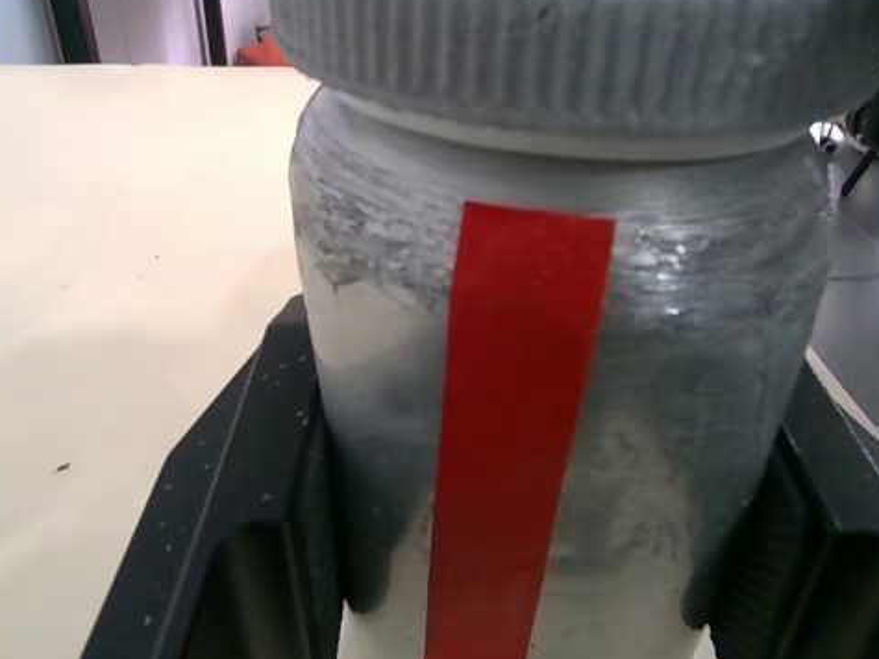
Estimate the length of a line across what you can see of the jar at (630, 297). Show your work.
Actual span: about 4.3 cm
Endpoints: (306, 297), (818, 297)
Span in pixels = 818 - 306 = 512 px
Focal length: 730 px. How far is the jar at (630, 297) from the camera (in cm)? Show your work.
Depth = focal length * actual span / span in pixels = 730 * 4.3 / 512 = 6.1 cm
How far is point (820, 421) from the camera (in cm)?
6.5
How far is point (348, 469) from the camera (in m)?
0.07
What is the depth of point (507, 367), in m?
0.06
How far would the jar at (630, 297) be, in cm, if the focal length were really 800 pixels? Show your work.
Depth = focal length * actual span / span in pixels = 800 * 4.3 / 512 = 6.7 cm
